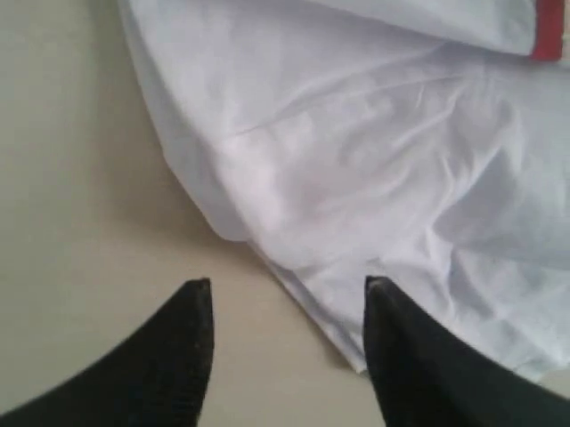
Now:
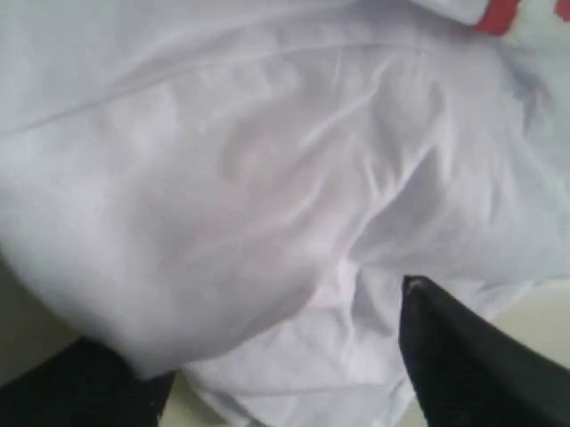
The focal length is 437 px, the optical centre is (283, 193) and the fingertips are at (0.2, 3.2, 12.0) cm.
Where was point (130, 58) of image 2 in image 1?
[285, 96]
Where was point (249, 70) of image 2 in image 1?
[357, 101]
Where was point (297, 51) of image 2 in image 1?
[391, 87]
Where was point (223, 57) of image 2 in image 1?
[341, 94]
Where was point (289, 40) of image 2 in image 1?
[385, 80]
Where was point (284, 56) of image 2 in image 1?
[381, 91]
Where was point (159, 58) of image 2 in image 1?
[303, 96]
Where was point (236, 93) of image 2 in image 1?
[349, 116]
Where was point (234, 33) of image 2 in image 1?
[348, 79]
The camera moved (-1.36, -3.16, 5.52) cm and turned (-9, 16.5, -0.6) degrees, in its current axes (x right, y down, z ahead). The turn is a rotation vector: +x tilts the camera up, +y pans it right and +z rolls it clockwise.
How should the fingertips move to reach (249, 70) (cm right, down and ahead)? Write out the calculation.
In image 1: (357, 101)
Lens distortion: small
Without the rotation = (357, 101) rotated by (9, -16.5, 0.6) degrees = (232, 27)
Parallax in y = 27 - 70 = -43 px
Pixels from centre = 27 - 193 = -166 px
Depth = (focal length * move down - pixels from centre * move ahead) / parallax = (437 * (-3.16) - (-166) * 5.52) / (-43) = (-1380.92 - (-916.32)) / (-43) = -464.6 / (-43) = 10.8 cm
Right of the camera = (x - centre x) * depth / focal length = (249 - 283) * 10.8 / 437 = -0.8 cm
Down from the camera = (y - centre y) * depth / focal length = (70 - 193) * 10.8 / 437 = -3.0 cm
From the fingertips = (right, down, depth) - fingertips = (-0.8, -3.0, 10.8) - (0.2, 3.2, 12.0) = (-1.0, -6.2, -1.2) cm
If I closed now, would that point be between the fingertips? no
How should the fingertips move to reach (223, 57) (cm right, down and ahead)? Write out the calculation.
In image 1: (341, 94)
Lens distortion: small
Without the rotation = (341, 94) rotated by (9, -16.5, 0.6) degrees = (215, 18)
Parallax in y = 18 - 57 = -39 px
Pixels from centre = 18 - 193 = -175 px
Depth = (focal length * move down - pixels from centre * move ahead) / parallax = (437 * (-3.16) - (-175) * 5.52) / (-39) = (-1380.92 - (-966)) / (-39) = -414.92 / (-39) = 10.6 cm
Right of the camera = (x - centre x) * depth / focal length = (223 - 283) * 10.6 / 437 = -1.5 cm
Down from the camera = (y - centre y) * depth / focal length = (57 - 193) * 10.6 / 437 = -3.3 cm
From the fingertips = (right, down, depth) - fingertips = (-1.5, -3.3, 10.6) - (0.2, 3.2, 12.0) = (-1.7, -6.5, -1.4) cm
If I closed now, would that point be between the fingertips? no
